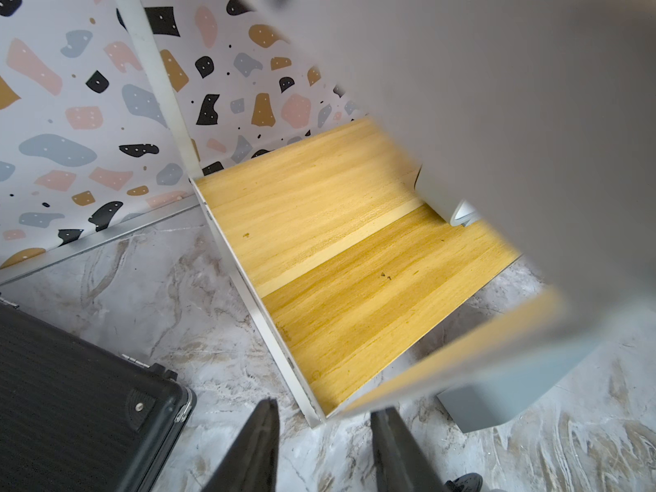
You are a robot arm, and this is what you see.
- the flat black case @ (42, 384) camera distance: 22.8 cm.
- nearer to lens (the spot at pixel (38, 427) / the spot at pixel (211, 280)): The spot at pixel (38, 427).
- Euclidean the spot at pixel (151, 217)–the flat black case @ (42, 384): 22.5 cm.
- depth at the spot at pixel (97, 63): 27.9 cm.
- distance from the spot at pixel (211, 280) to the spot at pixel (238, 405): 14.6 cm.
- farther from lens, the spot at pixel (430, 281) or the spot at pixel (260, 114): The spot at pixel (260, 114).
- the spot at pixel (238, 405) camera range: 28.5 cm.
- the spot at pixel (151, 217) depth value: 39.7 cm.
